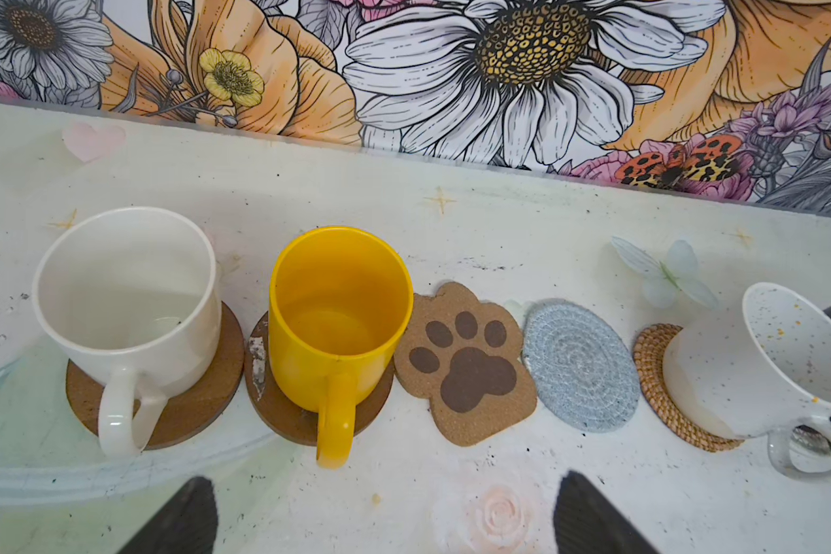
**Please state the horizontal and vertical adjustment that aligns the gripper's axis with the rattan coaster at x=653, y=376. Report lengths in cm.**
To line the gripper up with the rattan coaster at x=653, y=376 in its own frame, it should move 24 centimeters right and 17 centimeters down.

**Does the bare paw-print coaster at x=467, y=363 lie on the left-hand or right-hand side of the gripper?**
Looks like right.

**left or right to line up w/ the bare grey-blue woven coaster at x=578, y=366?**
I'd say right.

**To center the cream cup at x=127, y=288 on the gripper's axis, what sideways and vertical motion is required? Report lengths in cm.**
The alignment correction needed for the cream cup at x=127, y=288 in the tool frame is 16 centimeters left and 5 centimeters down.

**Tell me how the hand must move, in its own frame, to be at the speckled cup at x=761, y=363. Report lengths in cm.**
In gripper coordinates, the offset from the fingertips to the speckled cup at x=761, y=363 is 25 centimeters right, 11 centimeters down and 17 centimeters forward.

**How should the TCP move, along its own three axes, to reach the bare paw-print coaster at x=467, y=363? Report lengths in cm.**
You'd move 7 centimeters right, 14 centimeters down and 22 centimeters forward.

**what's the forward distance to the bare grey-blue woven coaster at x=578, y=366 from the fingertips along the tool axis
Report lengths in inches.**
About 9 inches along the axis.

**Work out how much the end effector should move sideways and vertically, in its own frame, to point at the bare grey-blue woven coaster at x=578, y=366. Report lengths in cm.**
It's 17 centimeters right and 16 centimeters down.

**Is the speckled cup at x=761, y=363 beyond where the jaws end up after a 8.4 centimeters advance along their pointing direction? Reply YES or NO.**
YES.

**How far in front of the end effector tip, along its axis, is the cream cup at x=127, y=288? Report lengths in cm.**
18 centimeters forward.

